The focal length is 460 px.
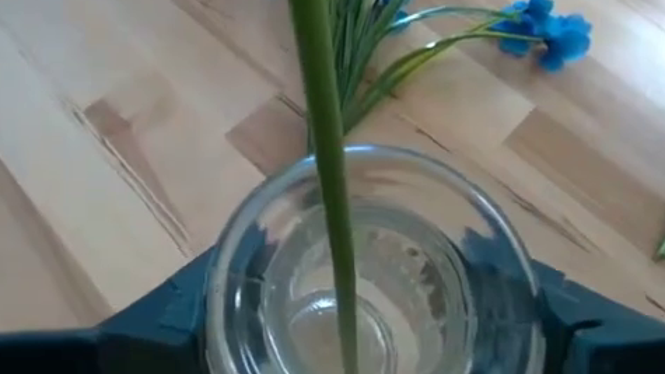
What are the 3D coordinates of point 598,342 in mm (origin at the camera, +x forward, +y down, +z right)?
(58, 19, 33)

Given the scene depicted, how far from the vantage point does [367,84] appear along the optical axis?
246mm

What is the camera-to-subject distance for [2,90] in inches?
9.29

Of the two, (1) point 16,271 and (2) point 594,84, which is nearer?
(1) point 16,271

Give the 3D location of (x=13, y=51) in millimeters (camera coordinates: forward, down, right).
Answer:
(246, -77, -181)

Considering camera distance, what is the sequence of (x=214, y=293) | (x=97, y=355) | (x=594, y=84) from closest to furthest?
(x=97, y=355) → (x=214, y=293) → (x=594, y=84)

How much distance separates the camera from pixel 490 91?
0.25m

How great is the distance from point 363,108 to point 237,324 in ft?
0.57

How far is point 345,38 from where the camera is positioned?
0.793ft

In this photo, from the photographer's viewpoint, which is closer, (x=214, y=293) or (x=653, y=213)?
(x=214, y=293)

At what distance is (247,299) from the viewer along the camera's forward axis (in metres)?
0.08

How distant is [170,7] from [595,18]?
0.834 feet

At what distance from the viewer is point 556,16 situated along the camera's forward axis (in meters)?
0.25

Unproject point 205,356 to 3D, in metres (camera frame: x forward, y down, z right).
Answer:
(0.064, 0.024, -0.018)

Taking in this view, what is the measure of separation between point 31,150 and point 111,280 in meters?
0.08

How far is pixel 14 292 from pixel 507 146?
243 millimetres

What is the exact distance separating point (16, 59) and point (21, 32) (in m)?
0.02

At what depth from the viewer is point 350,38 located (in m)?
0.24

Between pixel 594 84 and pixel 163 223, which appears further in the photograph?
pixel 594 84

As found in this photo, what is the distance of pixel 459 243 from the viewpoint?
0.09 metres

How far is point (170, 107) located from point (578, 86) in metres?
0.22

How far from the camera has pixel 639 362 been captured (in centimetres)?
5.0

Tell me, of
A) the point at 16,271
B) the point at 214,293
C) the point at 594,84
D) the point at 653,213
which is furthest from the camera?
the point at 594,84
